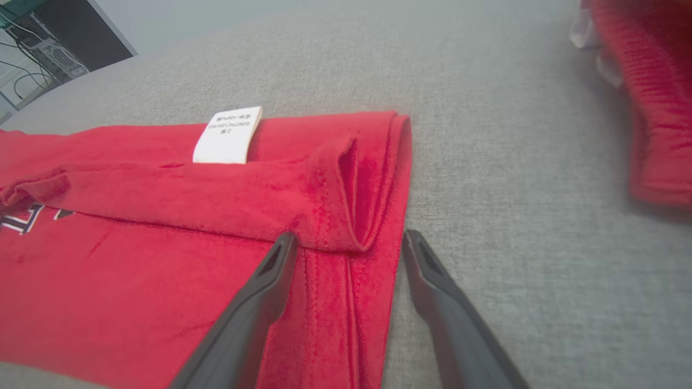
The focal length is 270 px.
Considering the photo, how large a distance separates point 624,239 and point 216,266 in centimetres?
14.8

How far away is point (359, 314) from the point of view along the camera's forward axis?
8.9cm

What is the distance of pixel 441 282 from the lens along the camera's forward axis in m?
0.08

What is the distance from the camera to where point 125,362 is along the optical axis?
0.327 ft

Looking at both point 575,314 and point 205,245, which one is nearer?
point 575,314

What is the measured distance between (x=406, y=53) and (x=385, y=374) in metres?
0.17

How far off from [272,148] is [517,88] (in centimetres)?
11.9

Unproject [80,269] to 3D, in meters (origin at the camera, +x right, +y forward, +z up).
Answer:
(-0.134, 0.130, -0.027)

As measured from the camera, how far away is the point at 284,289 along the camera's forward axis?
88mm

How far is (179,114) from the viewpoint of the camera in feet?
0.66

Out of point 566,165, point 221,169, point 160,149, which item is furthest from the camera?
point 160,149

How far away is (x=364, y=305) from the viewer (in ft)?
0.30

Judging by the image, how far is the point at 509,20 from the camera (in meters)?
0.16

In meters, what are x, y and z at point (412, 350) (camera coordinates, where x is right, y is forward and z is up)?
(0.021, 0.084, -0.042)

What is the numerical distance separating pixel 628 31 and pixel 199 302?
191 millimetres

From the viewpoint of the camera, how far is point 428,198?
0.347 ft

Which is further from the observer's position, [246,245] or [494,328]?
[246,245]

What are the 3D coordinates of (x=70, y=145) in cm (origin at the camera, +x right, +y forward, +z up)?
(-19.9, 18.5, 5.1)

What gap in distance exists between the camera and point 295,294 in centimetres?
9.7

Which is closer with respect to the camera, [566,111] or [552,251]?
[552,251]

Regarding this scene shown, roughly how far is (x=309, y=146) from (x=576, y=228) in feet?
0.34

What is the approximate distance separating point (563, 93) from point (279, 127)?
0.13 metres

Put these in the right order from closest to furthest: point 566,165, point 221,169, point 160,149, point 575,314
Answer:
1. point 575,314
2. point 566,165
3. point 221,169
4. point 160,149
